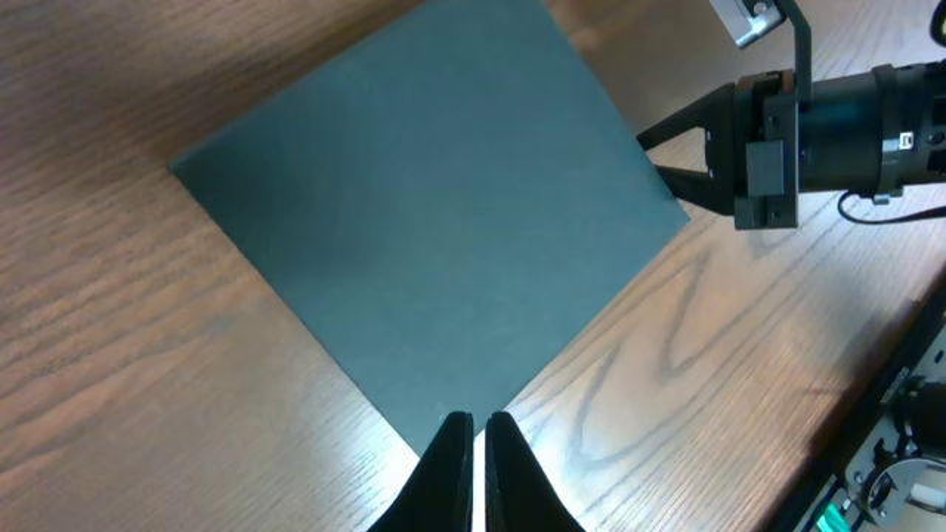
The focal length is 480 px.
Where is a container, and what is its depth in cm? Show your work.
Pixel: (429, 222)
Edge pixels: (334, 59), (563, 345)
Size in pixels = √((563 - 334)² + (345 - 59)²) = 366 px
Actual size ≈ 17.7 cm
Distance from the camera = focal length × actual size / size in pixels = 480 × 17.7 / 366 = 23.2 cm
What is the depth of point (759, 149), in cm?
22.9
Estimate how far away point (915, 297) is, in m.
0.46
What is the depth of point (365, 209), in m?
0.22
